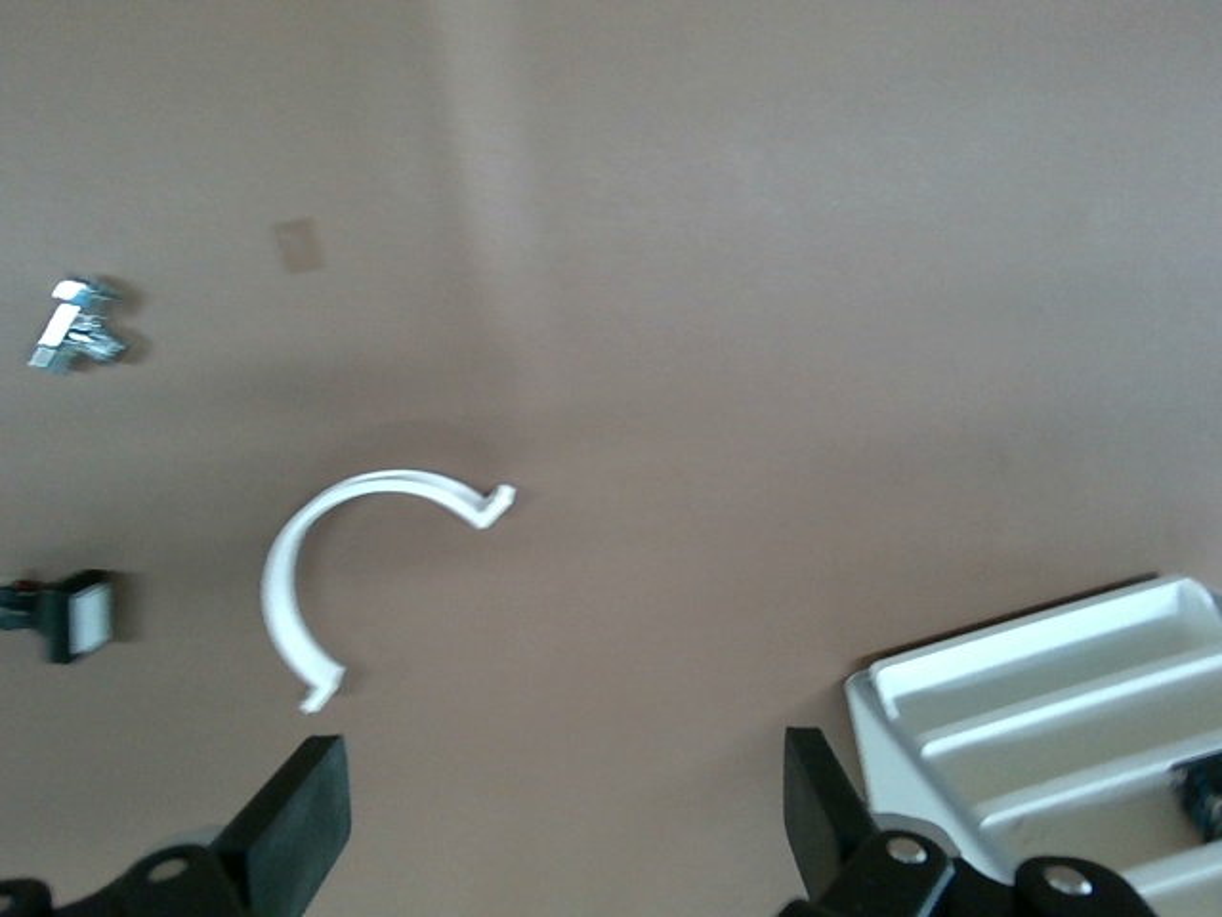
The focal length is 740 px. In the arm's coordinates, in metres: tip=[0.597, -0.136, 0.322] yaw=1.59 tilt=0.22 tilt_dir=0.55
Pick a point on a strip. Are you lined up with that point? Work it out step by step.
Strip: pixel (283, 579)
Where the gripper would land: (542, 426)
Gap right in the image ≈ -0.171 m
Gap up in the image ≈ -0.091 m
Image right, in the arm's axes = (cos(yaw), sin(yaw)) = (cos(1.59), sin(1.59)) = (-0.019, 1.000)
Image up, in the arm's axes = (-sin(yaw), cos(yaw)) = (-1.000, -0.019)
Move = gap right × image right + gap up × image up = -0.171 × (-0.019, 1.000) + (-0.091) × (-1.000, -0.019) = (0.094, -0.169) m
Target = tip + move = (0.597, -0.136) + (0.094, -0.169) = (0.691, -0.305) m
Distance to move = √(0.094² + (-0.169)²) = 0.193 m
Lined up (within 0.02 m)? 0.193 ≥ 0.02, so no
